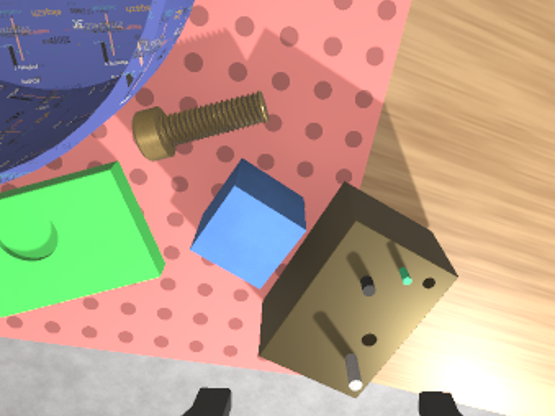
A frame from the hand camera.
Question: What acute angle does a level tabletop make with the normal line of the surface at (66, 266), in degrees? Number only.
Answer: 90

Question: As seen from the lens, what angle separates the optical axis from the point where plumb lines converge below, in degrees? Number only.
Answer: 24

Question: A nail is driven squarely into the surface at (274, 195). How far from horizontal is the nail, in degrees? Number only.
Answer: 0

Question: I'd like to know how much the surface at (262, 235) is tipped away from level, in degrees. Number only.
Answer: 0

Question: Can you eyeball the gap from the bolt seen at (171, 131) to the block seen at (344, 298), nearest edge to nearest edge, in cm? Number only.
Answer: 6.7

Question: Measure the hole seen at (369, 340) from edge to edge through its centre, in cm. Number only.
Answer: 1.0

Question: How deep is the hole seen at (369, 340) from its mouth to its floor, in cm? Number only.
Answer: 1.0

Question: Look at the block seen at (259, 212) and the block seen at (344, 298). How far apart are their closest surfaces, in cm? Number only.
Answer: 1.7

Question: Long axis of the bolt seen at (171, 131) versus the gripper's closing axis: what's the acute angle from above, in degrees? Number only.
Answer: 14

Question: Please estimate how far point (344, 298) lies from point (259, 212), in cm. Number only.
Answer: 7.5

